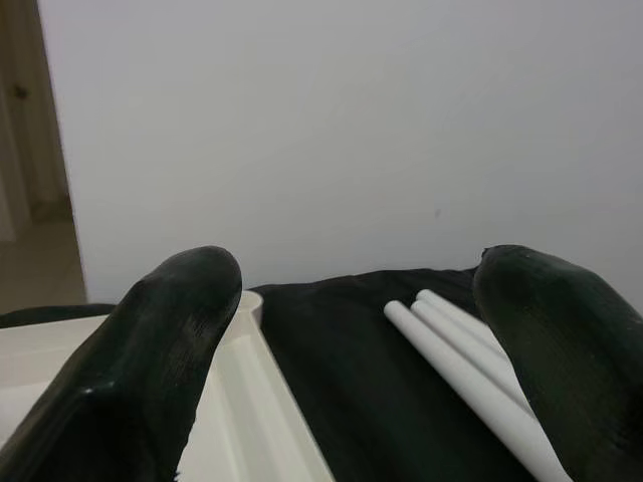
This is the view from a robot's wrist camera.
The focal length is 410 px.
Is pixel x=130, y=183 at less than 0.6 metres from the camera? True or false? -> true
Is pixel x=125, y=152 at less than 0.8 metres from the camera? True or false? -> true
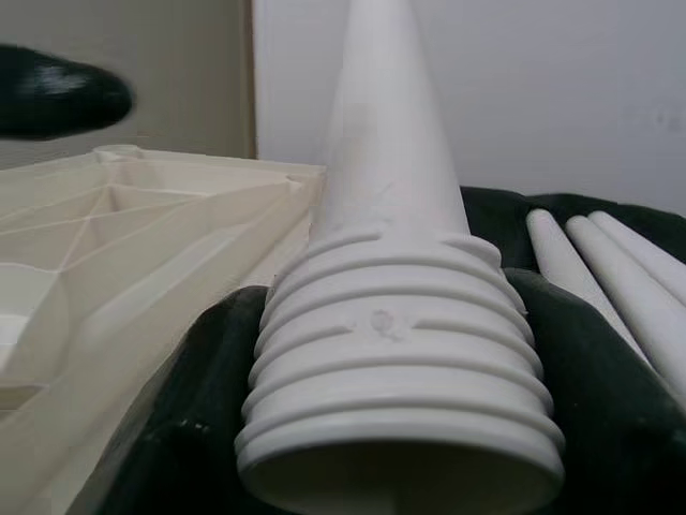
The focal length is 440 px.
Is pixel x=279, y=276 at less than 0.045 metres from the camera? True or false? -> false
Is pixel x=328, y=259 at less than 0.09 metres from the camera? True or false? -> true
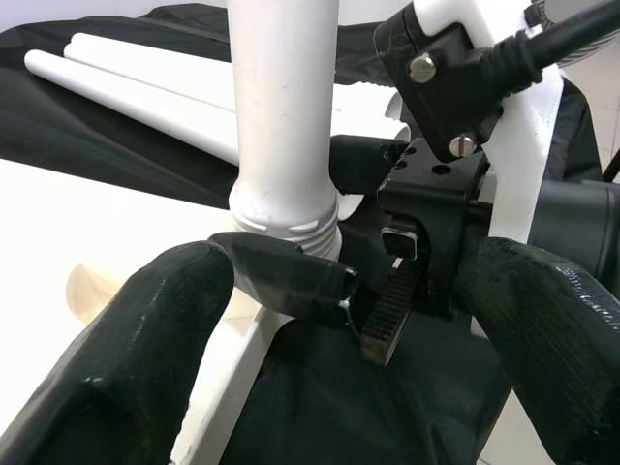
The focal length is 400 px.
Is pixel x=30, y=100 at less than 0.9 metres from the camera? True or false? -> true
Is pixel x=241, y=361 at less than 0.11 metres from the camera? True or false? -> false
